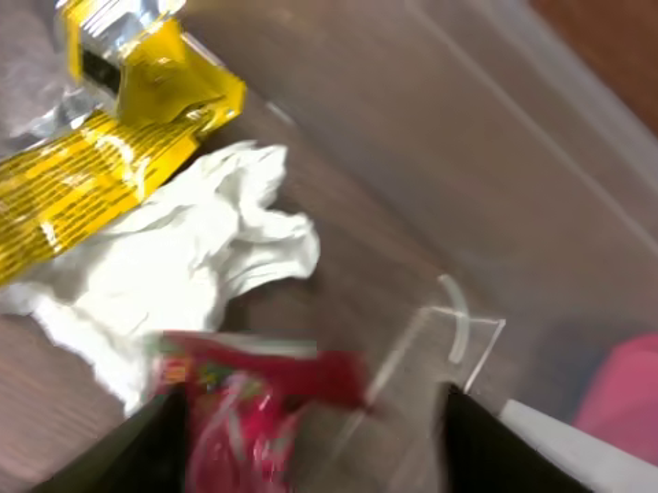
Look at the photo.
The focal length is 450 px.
> Range to the yellow wrapper near column 29, row 178? No need to be exact.
123 mm.
> Please tell me the depth of pixel column 281, row 326 as seen from the camera. No need to be exact.
175 mm.
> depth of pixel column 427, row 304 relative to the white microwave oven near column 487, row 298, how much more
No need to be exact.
No white microwave oven visible.
